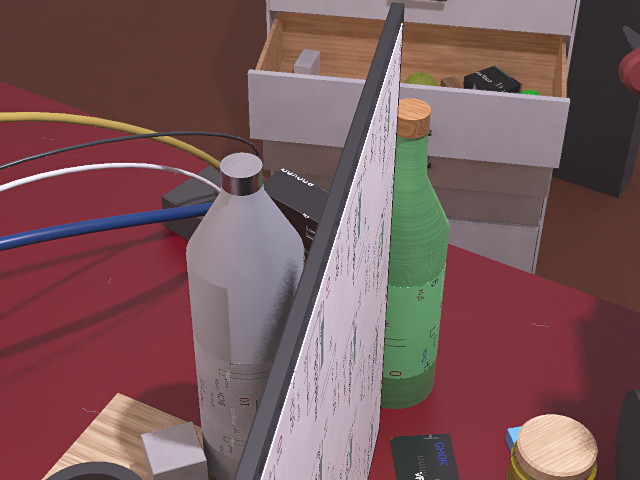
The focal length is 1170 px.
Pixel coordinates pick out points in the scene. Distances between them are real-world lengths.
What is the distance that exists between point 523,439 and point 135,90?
7.824 ft

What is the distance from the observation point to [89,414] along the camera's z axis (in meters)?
1.06

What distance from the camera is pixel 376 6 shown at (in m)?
2.17

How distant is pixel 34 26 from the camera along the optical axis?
3367 millimetres

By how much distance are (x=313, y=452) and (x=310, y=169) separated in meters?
1.77

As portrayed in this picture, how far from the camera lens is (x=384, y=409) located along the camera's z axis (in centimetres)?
106.7

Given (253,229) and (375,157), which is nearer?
(375,157)

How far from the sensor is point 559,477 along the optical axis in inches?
33.93

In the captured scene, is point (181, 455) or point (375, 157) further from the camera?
point (181, 455)

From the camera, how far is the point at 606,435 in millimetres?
1045

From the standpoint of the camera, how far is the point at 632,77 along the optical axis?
972 millimetres

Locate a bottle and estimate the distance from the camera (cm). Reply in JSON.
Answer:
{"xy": [413, 266], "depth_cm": 95.6}

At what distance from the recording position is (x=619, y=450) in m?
0.87

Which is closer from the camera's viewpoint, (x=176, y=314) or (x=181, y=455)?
(x=181, y=455)

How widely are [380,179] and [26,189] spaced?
72.0 cm

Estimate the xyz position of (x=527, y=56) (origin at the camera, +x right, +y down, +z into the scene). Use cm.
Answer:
(40.4, -35.7, 228.0)

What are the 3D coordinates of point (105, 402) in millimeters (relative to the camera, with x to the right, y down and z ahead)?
(-196, 148, 1071)

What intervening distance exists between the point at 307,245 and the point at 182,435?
19.6 cm
